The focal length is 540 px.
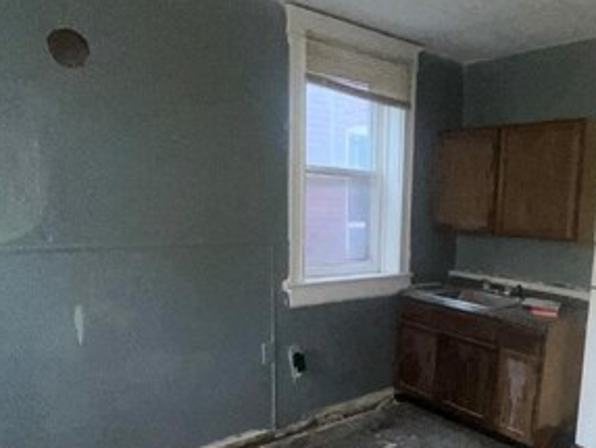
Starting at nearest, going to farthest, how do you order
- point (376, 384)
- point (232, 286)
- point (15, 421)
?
point (15, 421) < point (232, 286) < point (376, 384)

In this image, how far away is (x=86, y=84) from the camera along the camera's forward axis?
2653 millimetres

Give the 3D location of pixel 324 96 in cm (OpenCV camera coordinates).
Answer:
(21, -78, 358)

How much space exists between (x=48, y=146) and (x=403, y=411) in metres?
2.63

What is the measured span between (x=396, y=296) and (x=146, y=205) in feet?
6.06

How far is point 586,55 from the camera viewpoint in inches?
130

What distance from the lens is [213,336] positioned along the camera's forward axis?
9.91 ft

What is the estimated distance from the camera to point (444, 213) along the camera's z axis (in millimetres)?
3894

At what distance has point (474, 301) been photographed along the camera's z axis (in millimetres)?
3552

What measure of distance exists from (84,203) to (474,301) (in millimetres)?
2400

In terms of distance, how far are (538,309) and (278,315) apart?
1601 millimetres

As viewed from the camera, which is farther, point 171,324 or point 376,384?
point 376,384

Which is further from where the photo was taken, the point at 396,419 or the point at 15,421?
the point at 396,419

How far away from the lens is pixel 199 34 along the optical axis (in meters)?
2.94

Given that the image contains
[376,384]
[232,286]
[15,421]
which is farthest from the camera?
[376,384]

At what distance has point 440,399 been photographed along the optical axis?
3428 mm

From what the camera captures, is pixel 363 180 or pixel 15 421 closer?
pixel 15 421

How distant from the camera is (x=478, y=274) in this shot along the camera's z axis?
12.9ft

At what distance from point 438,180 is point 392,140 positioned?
46 centimetres

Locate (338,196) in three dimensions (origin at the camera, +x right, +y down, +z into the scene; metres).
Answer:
(0.31, -0.16, 3.72)

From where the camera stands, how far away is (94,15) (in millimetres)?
2673

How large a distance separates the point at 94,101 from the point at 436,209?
7.69 feet

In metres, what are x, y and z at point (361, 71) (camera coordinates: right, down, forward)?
(0.44, -0.93, 3.55)
